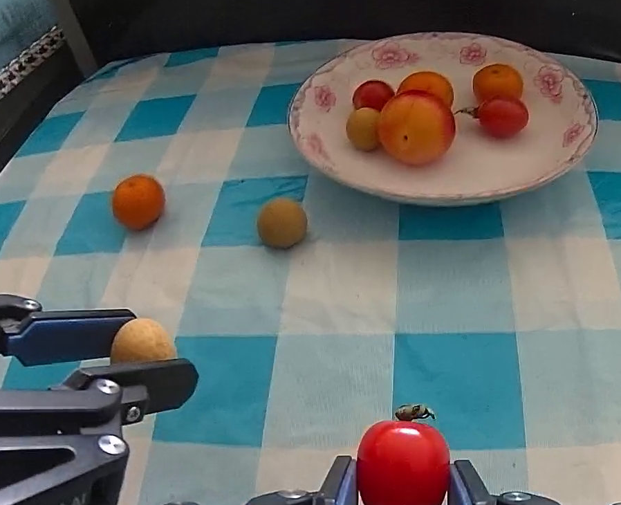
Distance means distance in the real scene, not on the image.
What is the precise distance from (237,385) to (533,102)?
25.0 cm

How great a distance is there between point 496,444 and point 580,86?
22.4cm

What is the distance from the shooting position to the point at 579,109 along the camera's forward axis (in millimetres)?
271

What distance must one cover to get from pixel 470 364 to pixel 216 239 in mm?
158

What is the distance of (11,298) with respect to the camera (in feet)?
0.512

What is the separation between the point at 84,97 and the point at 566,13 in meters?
0.421

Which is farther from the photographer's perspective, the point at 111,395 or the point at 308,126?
the point at 308,126

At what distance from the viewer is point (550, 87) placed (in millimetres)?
300

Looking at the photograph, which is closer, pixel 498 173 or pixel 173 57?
pixel 498 173

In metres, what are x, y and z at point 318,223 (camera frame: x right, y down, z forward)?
(0.004, -0.016, 0.286)

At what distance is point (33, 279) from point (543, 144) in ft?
1.074

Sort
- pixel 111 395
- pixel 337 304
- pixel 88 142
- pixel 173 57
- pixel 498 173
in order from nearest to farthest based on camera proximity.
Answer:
pixel 111 395 → pixel 337 304 → pixel 498 173 → pixel 88 142 → pixel 173 57

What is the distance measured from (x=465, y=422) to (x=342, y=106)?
221 mm

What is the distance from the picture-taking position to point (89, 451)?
102mm

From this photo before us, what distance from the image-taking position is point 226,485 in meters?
0.201

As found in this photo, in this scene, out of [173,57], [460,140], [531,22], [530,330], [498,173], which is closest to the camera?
[530,330]

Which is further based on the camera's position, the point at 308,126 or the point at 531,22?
the point at 531,22

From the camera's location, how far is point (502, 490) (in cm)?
17.4

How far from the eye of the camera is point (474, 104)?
0.318 m

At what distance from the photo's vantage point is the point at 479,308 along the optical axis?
0.229 m

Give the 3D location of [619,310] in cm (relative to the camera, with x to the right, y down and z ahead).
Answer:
(14.5, 2.3, 21.0)

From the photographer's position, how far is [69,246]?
316 mm

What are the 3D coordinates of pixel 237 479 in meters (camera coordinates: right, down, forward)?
(-0.034, 0.094, 0.202)
